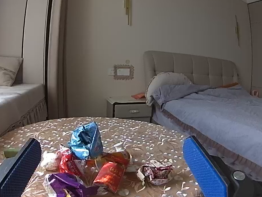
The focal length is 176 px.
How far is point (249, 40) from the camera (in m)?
2.743
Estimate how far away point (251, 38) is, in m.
2.748
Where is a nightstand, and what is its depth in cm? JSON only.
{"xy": [130, 108], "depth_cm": 194.4}
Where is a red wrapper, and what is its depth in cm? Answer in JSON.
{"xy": [71, 165], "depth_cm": 36.2}
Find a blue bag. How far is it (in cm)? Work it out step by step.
Pixel: (85, 139)
Endpoints: (69, 148), (101, 138)
Span in the image = √((101 - 69)² + (148 - 138)²) = 34 px
True span ≈ 7.9 cm
Depth = focal length · true span / span in the image = 176 · 7.9 / 34 = 40.9 cm
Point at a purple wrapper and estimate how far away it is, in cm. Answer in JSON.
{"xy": [66, 189], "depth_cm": 27.7}
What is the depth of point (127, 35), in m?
2.243
